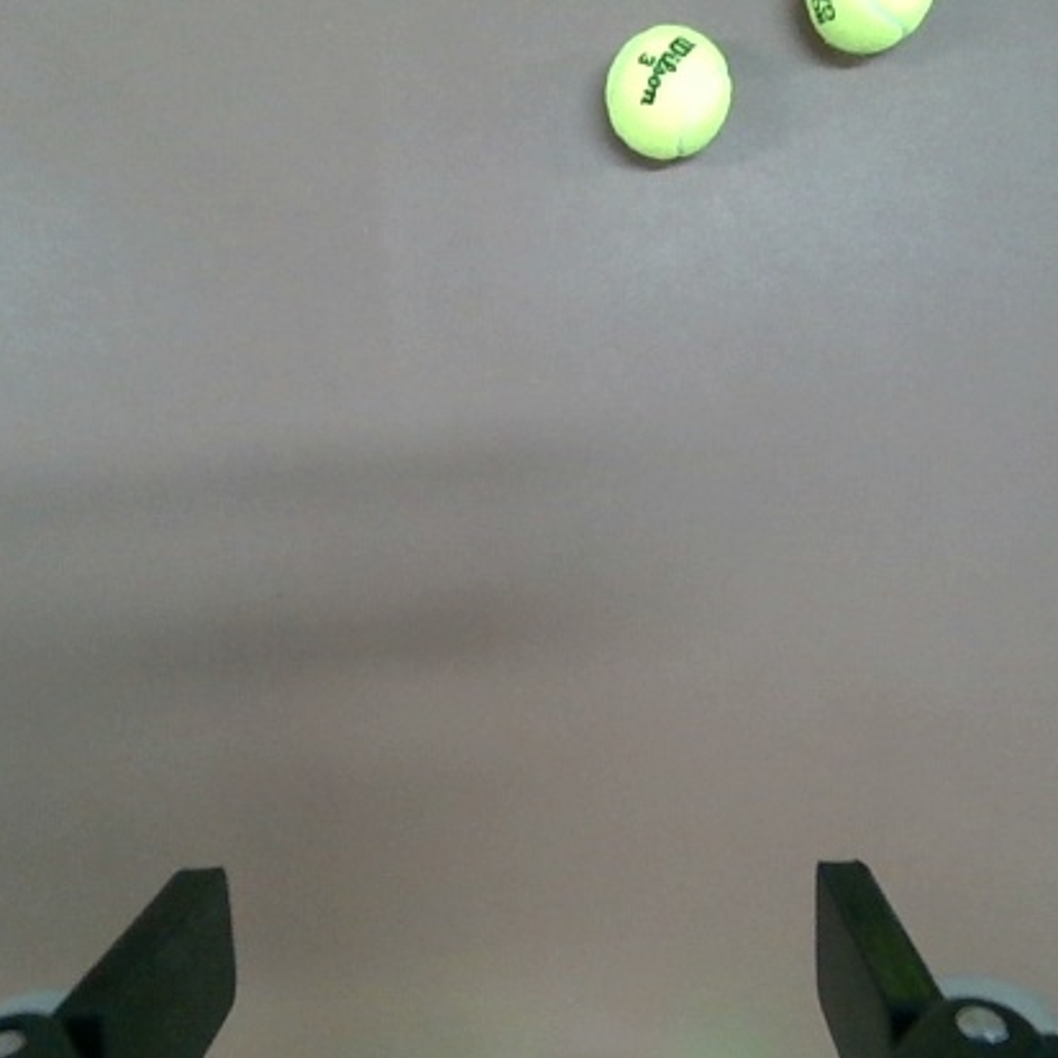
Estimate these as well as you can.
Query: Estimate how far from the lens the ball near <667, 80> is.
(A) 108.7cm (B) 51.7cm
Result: (B)
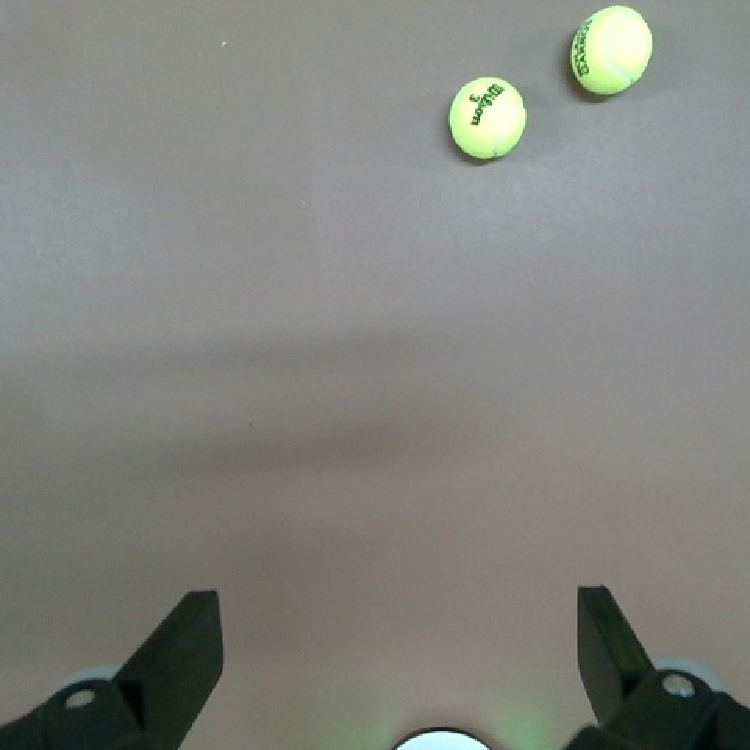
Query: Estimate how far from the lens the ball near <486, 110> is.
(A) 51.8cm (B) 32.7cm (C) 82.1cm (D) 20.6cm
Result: (A)
